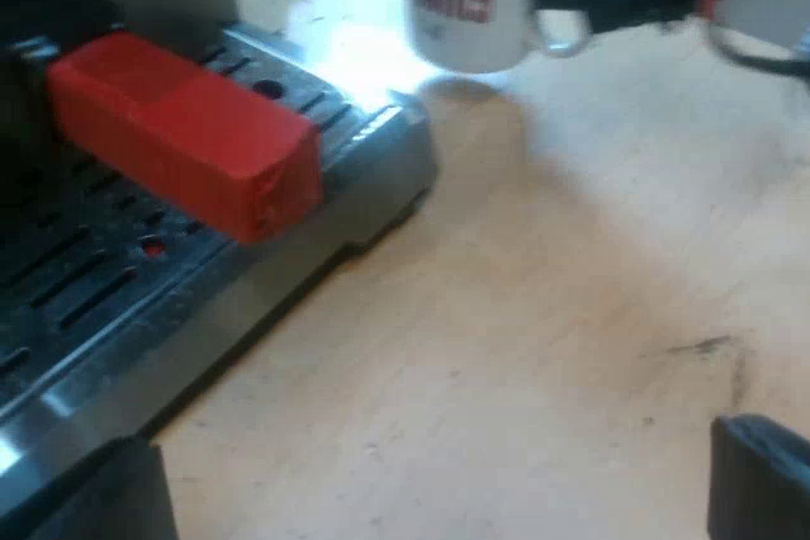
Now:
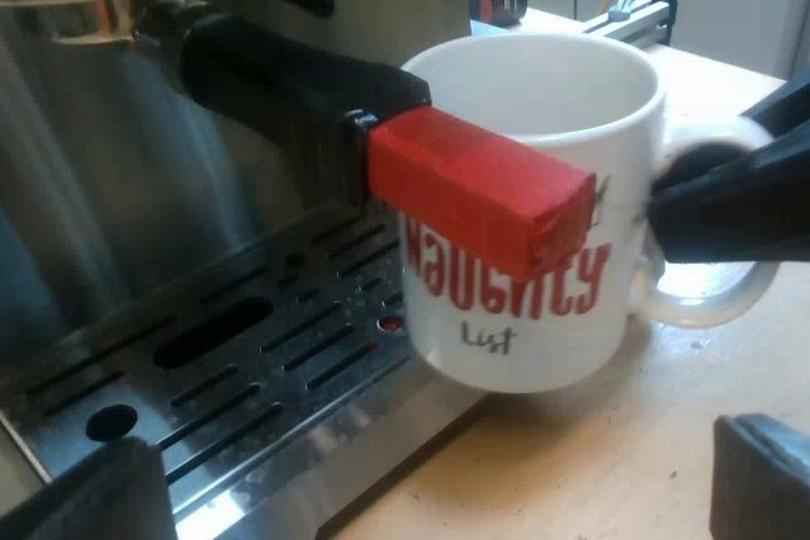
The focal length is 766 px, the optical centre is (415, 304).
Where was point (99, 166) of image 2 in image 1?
out of view
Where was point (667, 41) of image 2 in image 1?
out of view
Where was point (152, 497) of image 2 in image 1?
on the gripper
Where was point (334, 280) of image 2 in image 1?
[80, 199]
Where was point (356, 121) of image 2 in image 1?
[31, 54]
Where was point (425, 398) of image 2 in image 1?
[197, 327]
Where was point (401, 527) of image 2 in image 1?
[184, 461]
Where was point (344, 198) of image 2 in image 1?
[31, 145]
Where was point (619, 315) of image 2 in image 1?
moved
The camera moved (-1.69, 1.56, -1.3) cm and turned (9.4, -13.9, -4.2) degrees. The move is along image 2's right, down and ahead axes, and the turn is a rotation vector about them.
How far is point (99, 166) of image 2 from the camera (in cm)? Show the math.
In image 1: out of view, so can't triangulate
Estimated depth ≈ 30.8 cm
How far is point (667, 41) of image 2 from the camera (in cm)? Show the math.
In image 1: out of view, so can't triangulate
Estimated depth ≈ 70.3 cm
